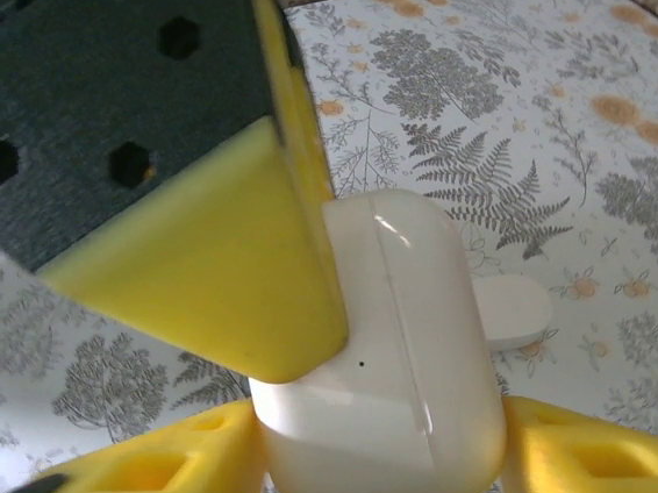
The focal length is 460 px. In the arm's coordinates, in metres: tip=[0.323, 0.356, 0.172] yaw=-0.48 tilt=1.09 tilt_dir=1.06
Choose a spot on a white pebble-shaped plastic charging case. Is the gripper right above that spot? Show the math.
White pebble-shaped plastic charging case: at (388, 435)
Spot straight below the gripper: (381, 421)
Offset right in the image ≈ 0.001 m
Offset up in the image ≈ -0.008 m
Image right, in the arm's axes = (cos(yaw), sin(yaw)) = (cos(-0.48), sin(-0.48)) = (0.887, -0.462)
Image up, in the arm's axes = (-sin(yaw), cos(yaw)) = (0.462, 0.887)
Move = offset right × image right + offset up × image up = 0.001 × (0.887, -0.462) + (-0.008) × (0.462, 0.887) = (-0.003, -0.008) m
Goal = tip + move = (0.323, 0.356) + (-0.003, -0.008) = (0.320, 0.348) m
Distance to move = √((-0.003)² + (-0.008)²) = 0.009 m
Lined up (within 0.02 m)? 0.009 < 0.02, so yes
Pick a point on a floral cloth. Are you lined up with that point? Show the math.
Floral cloth: at (572, 129)
Spot straight below the gripper: (381, 421)
Offset right in the image ≈ 0.177 m
Offset up in the image ≈ 0.282 m
Image right, in the arm's axes = (cos(yaw), sin(yaw)) = (cos(-0.48), sin(-0.48)) = (0.887, -0.462)
Image up, in the arm's axes = (-sin(yaw), cos(yaw)) = (0.462, 0.887)
Move = offset right × image right + offset up × image up = 0.177 × (0.887, -0.462) + 0.282 × (0.462, 0.887) = (0.287, 0.168) m
Goal = tip + move = (0.323, 0.356) + (0.287, 0.168) = (0.610, 0.524) m
Distance to move = √(0.287² + 0.168²) = 0.333 m
Lined up (within 0.02 m)? 0.333 ≥ 0.02, so no
